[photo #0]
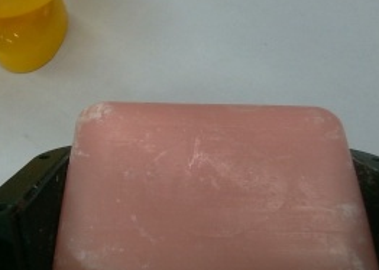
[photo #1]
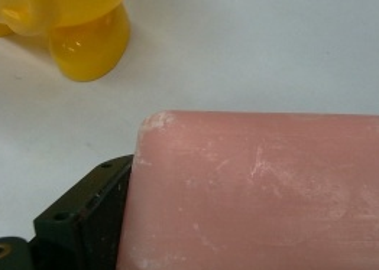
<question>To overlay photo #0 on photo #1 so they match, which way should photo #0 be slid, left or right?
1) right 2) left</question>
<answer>1</answer>
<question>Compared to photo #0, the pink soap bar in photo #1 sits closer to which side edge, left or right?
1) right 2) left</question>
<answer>1</answer>
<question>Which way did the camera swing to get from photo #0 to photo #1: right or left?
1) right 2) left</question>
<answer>2</answer>
